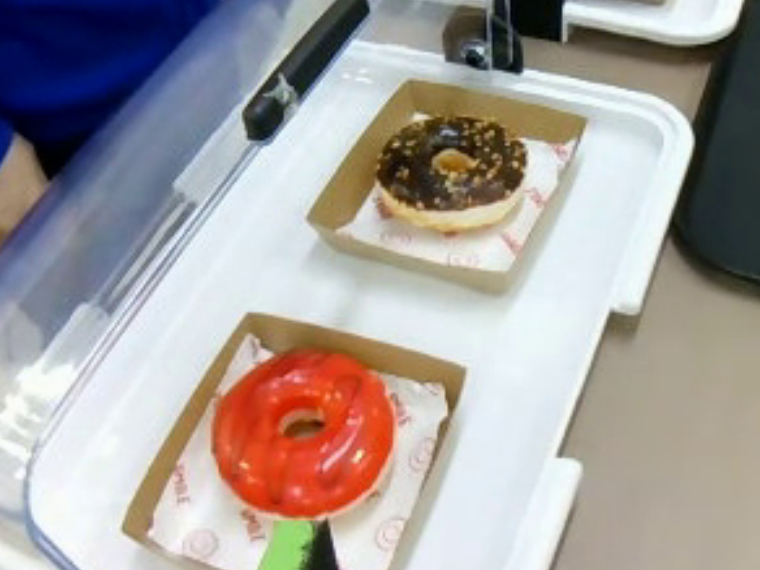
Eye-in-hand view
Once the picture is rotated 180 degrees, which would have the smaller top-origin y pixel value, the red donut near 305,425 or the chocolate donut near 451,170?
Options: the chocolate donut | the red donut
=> the red donut
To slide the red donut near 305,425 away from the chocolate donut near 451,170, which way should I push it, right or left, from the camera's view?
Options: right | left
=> left
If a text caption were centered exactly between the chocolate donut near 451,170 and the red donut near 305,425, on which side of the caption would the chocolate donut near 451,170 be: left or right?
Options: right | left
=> right
